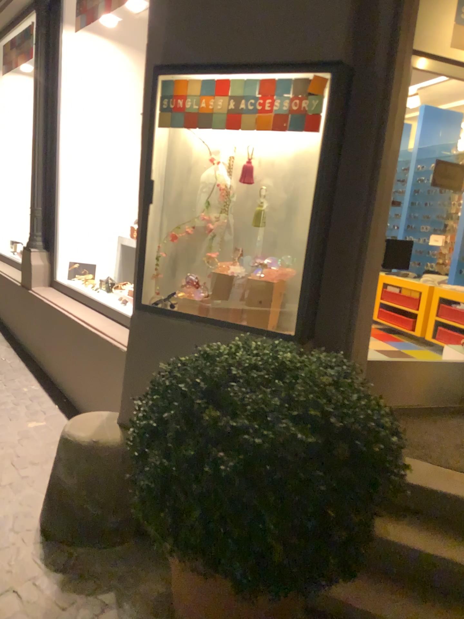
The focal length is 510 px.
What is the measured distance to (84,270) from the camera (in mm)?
4145

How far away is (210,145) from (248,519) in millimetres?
1465

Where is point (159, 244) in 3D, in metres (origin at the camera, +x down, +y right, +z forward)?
(-0.25, -0.31, 2.20)

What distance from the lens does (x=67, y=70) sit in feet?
12.2

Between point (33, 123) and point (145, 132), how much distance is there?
7.70 ft

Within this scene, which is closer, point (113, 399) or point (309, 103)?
point (309, 103)

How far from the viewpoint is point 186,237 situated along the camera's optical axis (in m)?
2.17

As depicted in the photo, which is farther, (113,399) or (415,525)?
(113,399)

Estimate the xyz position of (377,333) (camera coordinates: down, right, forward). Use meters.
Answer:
(0.21, 0.99, 3.45)

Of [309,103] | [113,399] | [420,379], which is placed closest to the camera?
[309,103]

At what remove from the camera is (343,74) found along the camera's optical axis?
1.78 metres

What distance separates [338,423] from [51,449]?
6.08ft

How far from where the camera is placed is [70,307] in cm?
338

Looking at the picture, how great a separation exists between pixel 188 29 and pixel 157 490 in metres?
1.67

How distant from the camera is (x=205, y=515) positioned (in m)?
1.17

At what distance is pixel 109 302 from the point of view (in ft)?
11.1

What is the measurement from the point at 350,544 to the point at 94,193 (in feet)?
11.3

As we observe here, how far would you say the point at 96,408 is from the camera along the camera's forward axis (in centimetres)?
293

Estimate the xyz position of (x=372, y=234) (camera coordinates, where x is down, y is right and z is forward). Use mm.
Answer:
(-272, 562, 2029)

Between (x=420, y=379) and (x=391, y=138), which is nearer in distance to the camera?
(x=391, y=138)

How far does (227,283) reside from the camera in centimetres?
208

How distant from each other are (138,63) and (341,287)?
306 cm

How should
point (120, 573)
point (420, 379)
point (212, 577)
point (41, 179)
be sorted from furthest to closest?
point (41, 179) > point (420, 379) > point (120, 573) > point (212, 577)
